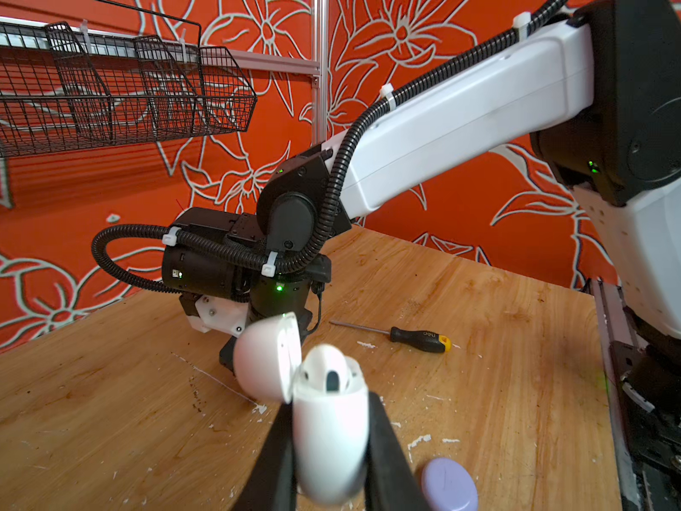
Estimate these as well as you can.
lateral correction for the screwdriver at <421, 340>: right
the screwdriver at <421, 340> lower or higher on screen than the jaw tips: higher
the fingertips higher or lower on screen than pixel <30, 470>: higher
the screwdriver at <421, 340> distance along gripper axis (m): 0.262
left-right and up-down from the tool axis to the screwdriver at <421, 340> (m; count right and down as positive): (0.145, 0.223)
